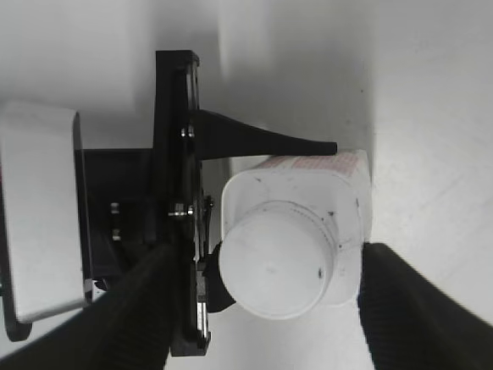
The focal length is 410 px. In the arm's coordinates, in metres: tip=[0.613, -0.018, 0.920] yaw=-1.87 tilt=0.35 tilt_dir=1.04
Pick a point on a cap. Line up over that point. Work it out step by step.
Cap: at (273, 264)
Where the gripper would land: (282, 253)
Error right in the image: about -0.003 m
Error up in the image: about -0.004 m
Image right, in the arm's axes = (cos(yaw), sin(yaw)) = (cos(-1.87), sin(-1.87)) = (-0.295, -0.956)
Image up, in the arm's axes = (-sin(yaw), cos(yaw)) = (0.956, -0.295)
Move = error right * image right + error up * image up = -0.003 * (-0.295, -0.956) + (-0.004) * (0.956, -0.295) = (-0.003, 0.004) m
New position = tip + move = (0.613, -0.018) + (-0.003, 0.004) = (0.610, -0.014) m
Distance to move = sqrt((-0.003)^2 + 0.004^2) = 0.005 m
Lined up before moving (within 0.02 m)? 0.005 < 0.02, so yes
